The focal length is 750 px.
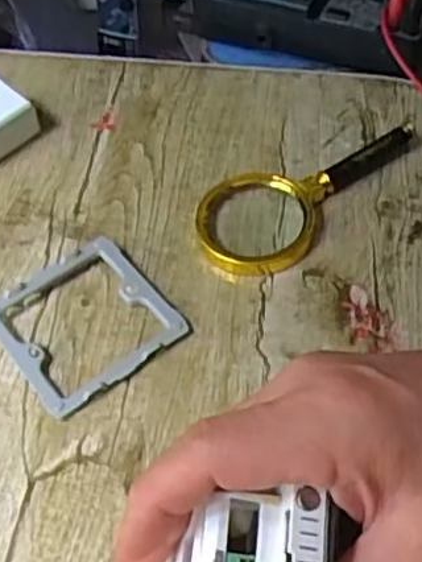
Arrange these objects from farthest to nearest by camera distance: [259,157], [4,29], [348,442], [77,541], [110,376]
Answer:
[4,29] → [259,157] → [110,376] → [77,541] → [348,442]

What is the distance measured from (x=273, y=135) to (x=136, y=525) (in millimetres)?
319

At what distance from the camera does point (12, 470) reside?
363mm

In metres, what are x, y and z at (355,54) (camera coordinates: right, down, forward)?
(0.101, -0.157, 0.527)

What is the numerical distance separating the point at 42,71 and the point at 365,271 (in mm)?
283

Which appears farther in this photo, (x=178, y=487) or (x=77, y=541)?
(x=77, y=541)

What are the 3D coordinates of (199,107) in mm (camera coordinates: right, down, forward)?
(-7, -118, 519)

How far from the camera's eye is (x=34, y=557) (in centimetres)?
33.6

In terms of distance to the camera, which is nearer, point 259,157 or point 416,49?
point 259,157

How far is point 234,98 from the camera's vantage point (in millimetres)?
524

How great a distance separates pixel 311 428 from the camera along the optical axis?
225 mm

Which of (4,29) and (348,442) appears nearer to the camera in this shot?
(348,442)

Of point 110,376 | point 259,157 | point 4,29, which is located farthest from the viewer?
point 4,29

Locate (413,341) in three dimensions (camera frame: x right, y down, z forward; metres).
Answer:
(0.107, 0.032, 0.392)

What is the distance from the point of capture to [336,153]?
19.02 inches

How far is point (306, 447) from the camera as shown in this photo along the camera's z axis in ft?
0.735

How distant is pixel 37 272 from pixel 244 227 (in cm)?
12.1

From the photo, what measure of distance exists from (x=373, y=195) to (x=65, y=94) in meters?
0.229

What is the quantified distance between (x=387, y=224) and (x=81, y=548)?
0.811 ft

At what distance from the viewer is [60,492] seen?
0.354m

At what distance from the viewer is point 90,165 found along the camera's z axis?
0.490 meters

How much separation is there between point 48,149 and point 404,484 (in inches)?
13.81

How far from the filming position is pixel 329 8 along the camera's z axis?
20.66 inches
